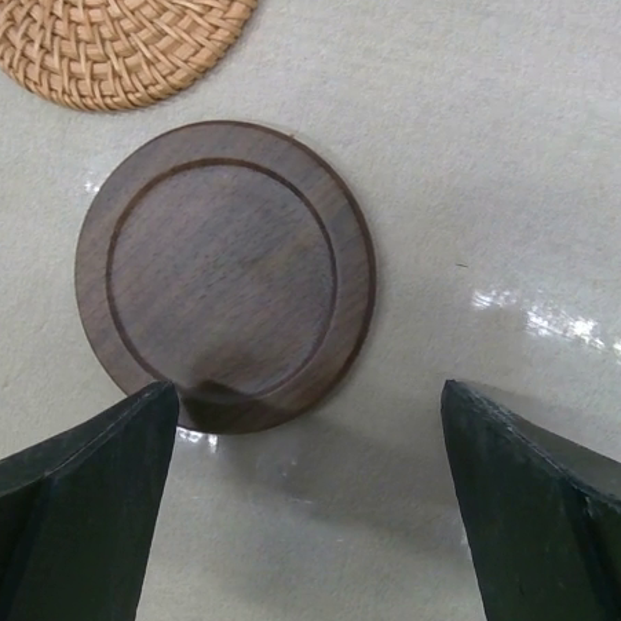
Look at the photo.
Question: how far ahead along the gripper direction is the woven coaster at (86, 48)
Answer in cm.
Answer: 8.2 cm along the approach axis.

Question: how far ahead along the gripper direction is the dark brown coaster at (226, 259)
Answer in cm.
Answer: 3.3 cm along the approach axis.

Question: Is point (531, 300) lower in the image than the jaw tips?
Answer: No.

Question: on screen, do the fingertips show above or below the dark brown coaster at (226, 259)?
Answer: In the frame, the fingertips are below the dark brown coaster at (226, 259).

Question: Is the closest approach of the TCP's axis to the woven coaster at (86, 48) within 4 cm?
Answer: no

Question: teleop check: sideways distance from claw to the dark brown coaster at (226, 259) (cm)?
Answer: 2.3 cm left or so.

